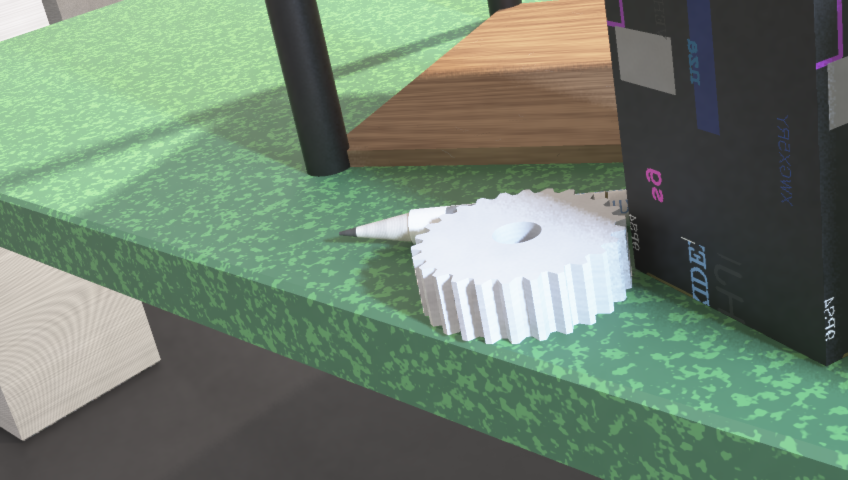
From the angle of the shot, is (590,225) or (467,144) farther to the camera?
(467,144)

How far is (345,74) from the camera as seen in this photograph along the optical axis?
1.732 ft

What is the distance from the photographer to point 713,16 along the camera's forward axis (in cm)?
22.7

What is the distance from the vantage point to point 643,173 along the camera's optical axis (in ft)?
0.890

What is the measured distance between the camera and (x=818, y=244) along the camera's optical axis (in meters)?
0.223

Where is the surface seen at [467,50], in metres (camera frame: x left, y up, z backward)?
(-0.020, 0.088, -0.501)

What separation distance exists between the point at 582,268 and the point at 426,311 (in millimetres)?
47

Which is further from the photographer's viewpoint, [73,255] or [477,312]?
[73,255]

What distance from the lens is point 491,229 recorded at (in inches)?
11.46

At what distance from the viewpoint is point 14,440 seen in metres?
1.463

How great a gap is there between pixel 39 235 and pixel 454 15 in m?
0.263

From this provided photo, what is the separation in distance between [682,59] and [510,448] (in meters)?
1.039

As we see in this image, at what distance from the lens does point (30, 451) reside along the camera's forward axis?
4.690 feet

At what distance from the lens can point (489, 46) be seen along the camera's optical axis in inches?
19.70

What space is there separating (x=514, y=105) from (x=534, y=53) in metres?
0.069

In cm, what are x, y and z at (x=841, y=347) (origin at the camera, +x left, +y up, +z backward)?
(-9.1, -2.3, -23.5)

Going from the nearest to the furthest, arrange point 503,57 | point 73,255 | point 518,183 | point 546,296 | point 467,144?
point 546,296 < point 518,183 < point 467,144 < point 73,255 < point 503,57

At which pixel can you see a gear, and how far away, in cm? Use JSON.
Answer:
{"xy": [527, 275], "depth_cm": 26.3}
